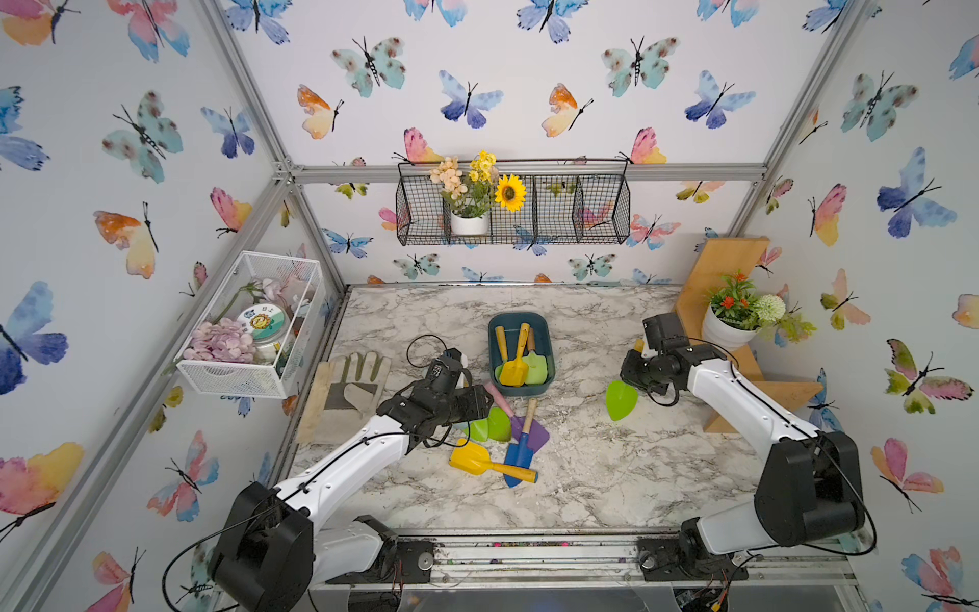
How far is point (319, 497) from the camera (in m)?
0.44
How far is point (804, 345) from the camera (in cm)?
87.0
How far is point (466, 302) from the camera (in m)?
1.20
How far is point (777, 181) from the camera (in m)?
0.94
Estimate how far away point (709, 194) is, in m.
1.02
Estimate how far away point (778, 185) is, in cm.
94.4
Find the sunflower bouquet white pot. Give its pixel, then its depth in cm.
(469, 189), 87.9 cm
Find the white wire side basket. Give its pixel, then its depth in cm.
(256, 332), 65.4 cm
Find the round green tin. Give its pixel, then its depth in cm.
(265, 323), 66.7 cm
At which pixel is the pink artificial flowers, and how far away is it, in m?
(238, 348), 0.612 m
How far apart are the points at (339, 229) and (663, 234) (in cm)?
94.4
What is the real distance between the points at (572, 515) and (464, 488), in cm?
23.8
